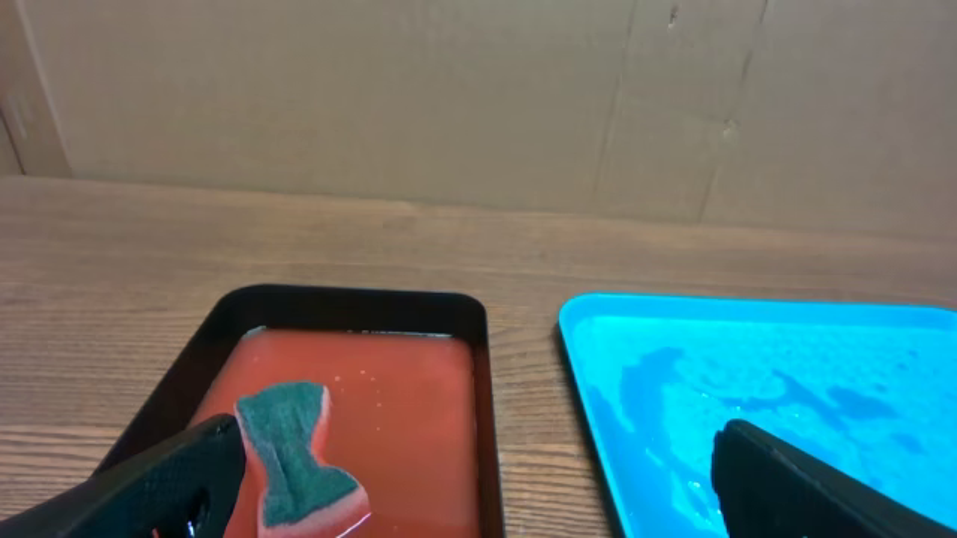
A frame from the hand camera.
- The turquoise tray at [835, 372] closer than 200 mm to the fingertips?
= nope
